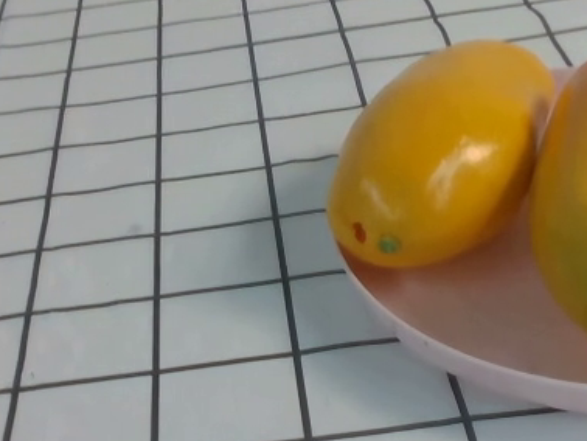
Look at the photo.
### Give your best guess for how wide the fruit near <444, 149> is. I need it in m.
0.060m wide.

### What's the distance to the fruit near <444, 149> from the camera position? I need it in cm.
That's 29.9cm.

